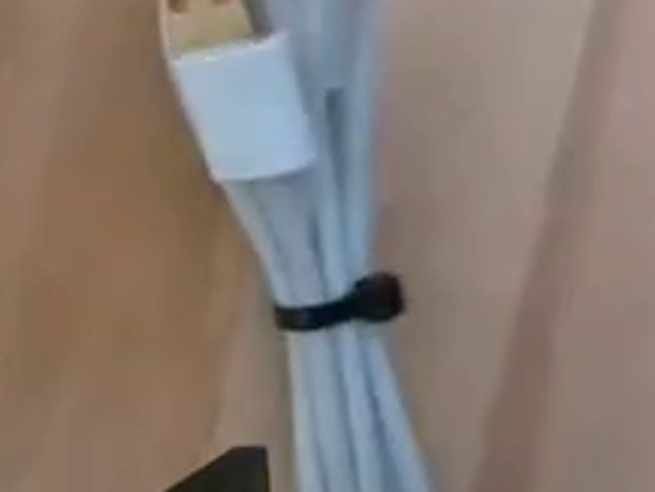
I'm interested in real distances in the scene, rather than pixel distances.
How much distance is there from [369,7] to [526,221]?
4.3 centimetres

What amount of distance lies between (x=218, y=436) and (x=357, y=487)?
0.079 ft

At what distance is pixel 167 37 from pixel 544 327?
7.4 centimetres

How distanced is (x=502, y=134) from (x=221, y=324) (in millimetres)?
51

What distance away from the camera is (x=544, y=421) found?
160mm

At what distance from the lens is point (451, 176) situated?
0.147 meters

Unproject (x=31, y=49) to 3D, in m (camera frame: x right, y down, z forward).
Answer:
(-0.038, -0.025, 0.131)

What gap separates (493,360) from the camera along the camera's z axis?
156mm

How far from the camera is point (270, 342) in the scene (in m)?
0.147

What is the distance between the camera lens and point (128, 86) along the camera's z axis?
13.5cm

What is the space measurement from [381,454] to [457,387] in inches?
0.92

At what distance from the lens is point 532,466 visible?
161 mm

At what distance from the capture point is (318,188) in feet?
0.423

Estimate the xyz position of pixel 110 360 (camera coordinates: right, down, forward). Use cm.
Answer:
(-3.1, 1.7, 14.2)

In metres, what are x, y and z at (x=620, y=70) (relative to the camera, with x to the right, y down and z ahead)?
(0.045, -0.027, 0.149)

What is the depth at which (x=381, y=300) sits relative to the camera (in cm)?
13.5

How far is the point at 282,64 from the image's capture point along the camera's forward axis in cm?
12.0

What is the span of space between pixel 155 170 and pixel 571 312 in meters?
0.069
